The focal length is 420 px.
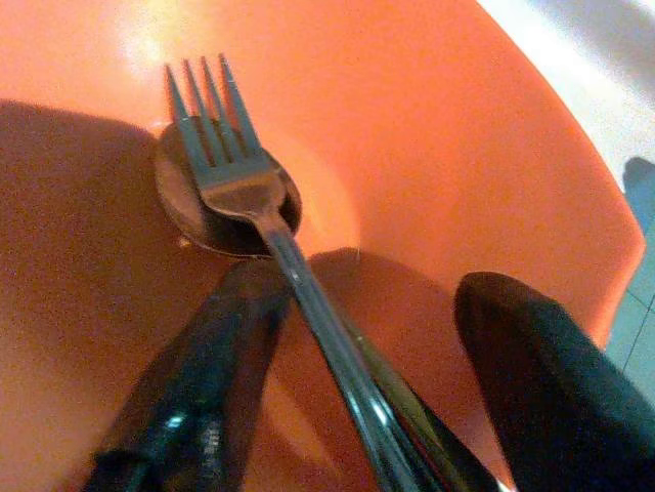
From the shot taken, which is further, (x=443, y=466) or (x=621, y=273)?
(x=621, y=273)

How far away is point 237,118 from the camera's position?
0.450 ft

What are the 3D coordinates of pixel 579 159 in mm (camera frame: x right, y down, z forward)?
(69, -24, 116)

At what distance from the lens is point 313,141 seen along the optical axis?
0.15m

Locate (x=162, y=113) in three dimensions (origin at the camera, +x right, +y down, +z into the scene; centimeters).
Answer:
(-5.4, -4.2, 13.3)

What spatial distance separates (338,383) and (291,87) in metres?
0.10

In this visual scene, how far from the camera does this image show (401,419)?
0.08m

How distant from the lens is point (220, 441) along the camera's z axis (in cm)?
6.1

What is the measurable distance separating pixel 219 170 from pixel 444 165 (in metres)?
0.07

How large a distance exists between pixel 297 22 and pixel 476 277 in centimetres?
10.2

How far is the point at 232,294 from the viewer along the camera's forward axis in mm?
78

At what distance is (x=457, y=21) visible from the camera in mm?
132

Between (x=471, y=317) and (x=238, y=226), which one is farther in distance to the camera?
(x=238, y=226)

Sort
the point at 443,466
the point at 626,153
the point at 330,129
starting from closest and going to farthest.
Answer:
1. the point at 443,466
2. the point at 330,129
3. the point at 626,153

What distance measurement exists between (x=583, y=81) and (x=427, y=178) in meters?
0.16

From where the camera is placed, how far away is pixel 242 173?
0.13m

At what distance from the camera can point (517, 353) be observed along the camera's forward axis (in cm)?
7.4

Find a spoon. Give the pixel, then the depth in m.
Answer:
[189, 219], 0.125 m
